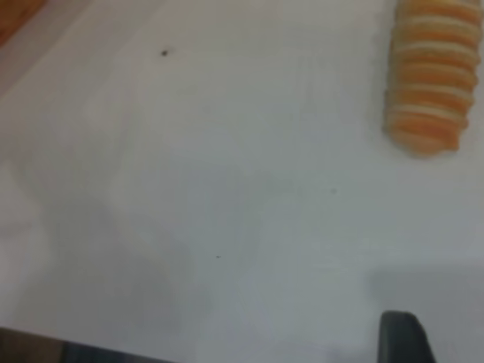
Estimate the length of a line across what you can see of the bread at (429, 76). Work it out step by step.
Physical size ≈ 6.2 cm
Endpoints: (388, 72), (477, 81)
Apparent size = √((477 - 388)² + (81 - 72)²) = 89 px
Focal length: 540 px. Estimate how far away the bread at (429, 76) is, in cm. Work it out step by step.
Distance from the camera = focal length × physical size / apparent size = 540 × 6.2 / 89 = 37.6 cm
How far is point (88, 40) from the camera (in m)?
0.453
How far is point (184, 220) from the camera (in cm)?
42.6
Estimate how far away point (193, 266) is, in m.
0.421
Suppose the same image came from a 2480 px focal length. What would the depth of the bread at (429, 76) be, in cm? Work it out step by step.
Distance from the camera = focal length × physical size / apparent size = 2480 × 6.2 / 89 = 172.8 cm
